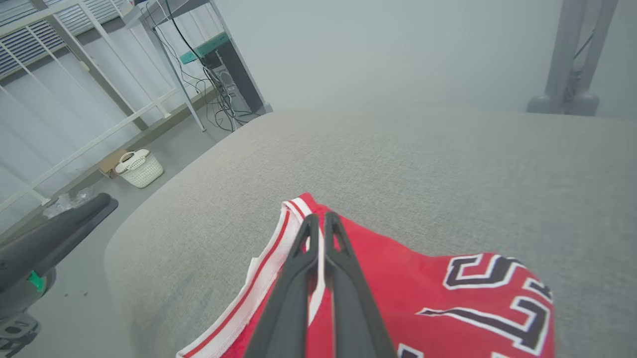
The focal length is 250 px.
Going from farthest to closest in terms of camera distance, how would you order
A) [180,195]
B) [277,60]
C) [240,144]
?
[277,60] → [240,144] → [180,195]

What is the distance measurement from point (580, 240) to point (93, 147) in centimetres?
250.4

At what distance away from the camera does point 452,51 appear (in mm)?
547

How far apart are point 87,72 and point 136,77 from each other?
295mm

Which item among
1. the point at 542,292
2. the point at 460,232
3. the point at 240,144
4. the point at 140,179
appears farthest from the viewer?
the point at 140,179

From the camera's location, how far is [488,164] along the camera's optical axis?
0.237m

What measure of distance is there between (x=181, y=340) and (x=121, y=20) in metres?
2.382

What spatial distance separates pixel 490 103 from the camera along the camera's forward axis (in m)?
0.571

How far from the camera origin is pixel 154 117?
201.1 cm

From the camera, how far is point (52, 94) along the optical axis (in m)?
1.552

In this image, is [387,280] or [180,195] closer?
[387,280]

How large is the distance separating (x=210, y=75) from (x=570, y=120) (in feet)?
5.346

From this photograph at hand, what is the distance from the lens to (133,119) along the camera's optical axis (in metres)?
1.903

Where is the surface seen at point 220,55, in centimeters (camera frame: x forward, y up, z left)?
(136.2, 80.3, 54.6)

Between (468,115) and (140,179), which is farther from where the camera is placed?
(140,179)

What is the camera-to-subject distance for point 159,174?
1455mm

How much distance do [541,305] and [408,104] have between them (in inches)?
26.82

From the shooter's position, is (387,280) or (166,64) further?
(166,64)

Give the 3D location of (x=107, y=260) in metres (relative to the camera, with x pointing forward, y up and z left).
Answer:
(0.427, -0.112, 0.376)

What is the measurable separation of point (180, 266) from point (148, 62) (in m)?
2.253

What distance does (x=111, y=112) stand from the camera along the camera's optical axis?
5.923 ft

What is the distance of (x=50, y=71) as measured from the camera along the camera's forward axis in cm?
150.9

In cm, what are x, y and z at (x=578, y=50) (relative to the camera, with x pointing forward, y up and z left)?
(42.4, 27.5, -48.8)
